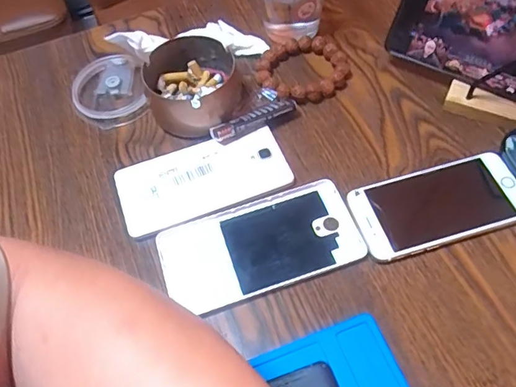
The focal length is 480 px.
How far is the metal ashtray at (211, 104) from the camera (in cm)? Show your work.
Opposite edges: (192, 35), (192, 139)
True span across the line of sight ≈ 9.7 cm
Span in pixels = 139 - 35 = 104 px
Depth = focal length * true span / span in pixels = 480 * 9.7 / 104 = 44.8 cm
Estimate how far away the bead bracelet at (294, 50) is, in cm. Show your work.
Opposite edges: (254, 70), (351, 71)
True span across the line of sight ≈ 9.5 cm
Span in pixels = sqrt((351 - 254)^2 + (71 - 70)^2) = 97 px
Depth = focal length * true span / span in pixels = 480 * 9.5 / 97 = 47.0 cm
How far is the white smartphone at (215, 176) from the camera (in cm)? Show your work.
Opposite edges: (120, 205), (282, 152)
True span across the line of sight ≈ 14.6 cm
Span in pixels = sqrt((282 - 120)^2 + (205 - 152)^2) = 170 px
Depth = focal length * true span / span in pixels = 480 * 14.6 / 170 = 41.2 cm
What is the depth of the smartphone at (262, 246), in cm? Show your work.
Opposite edges: (164, 279), (351, 217)
True span across the line of sight ≈ 15.5 cm
Span in pixels = sqrt((351 - 164)^2 + (279 - 217)^2) = 197 px
Depth = focal length * true span / span in pixels = 480 * 15.5 / 197 = 37.8 cm
